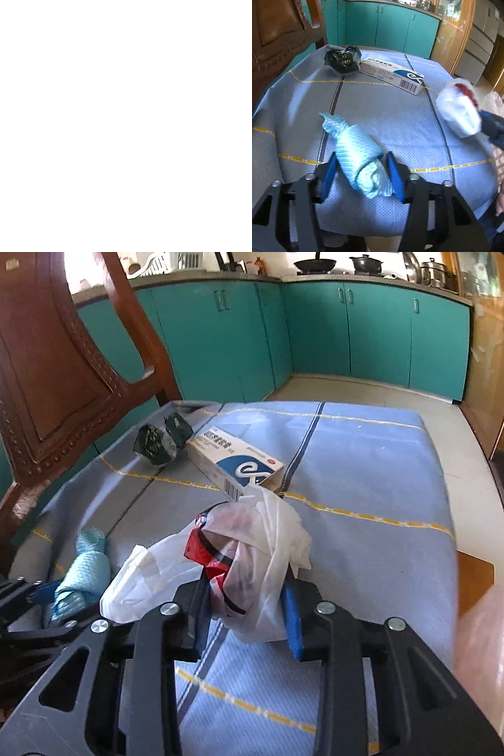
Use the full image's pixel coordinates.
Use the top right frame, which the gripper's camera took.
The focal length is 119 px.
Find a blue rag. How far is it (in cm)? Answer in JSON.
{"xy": [361, 157], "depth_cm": 9.5}
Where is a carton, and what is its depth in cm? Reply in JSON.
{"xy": [390, 75], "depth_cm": 20.4}
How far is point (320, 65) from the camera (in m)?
0.250
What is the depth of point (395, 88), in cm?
20.5
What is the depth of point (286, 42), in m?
0.124
